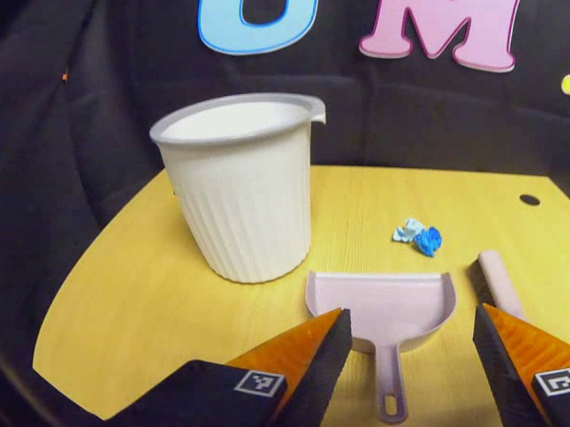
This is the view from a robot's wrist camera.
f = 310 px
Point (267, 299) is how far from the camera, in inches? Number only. 17.4
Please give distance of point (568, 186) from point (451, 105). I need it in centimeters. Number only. 46.8
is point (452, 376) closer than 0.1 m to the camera No.
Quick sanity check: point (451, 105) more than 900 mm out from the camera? No.
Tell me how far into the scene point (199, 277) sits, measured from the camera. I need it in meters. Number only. 0.501
